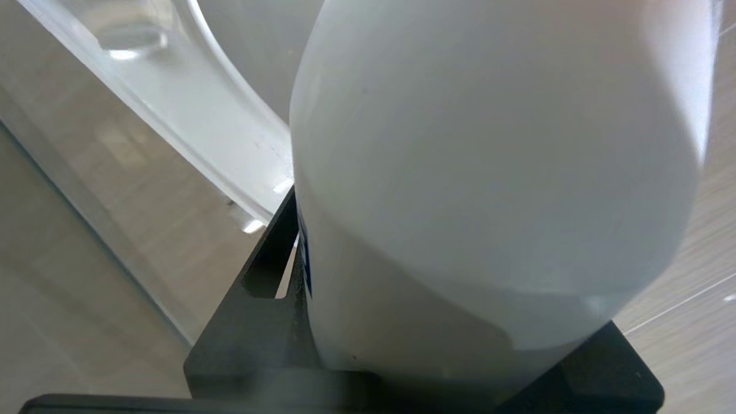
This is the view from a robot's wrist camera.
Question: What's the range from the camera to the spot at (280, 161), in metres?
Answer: about 0.288 metres

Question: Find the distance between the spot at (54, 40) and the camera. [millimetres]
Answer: about 258 millimetres

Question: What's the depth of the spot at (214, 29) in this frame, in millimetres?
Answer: about 257 millimetres

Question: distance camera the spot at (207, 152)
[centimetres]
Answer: about 28.7 centimetres

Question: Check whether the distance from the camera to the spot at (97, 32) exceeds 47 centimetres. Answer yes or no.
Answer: no

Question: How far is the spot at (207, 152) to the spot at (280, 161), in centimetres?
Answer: about 5.4 centimetres

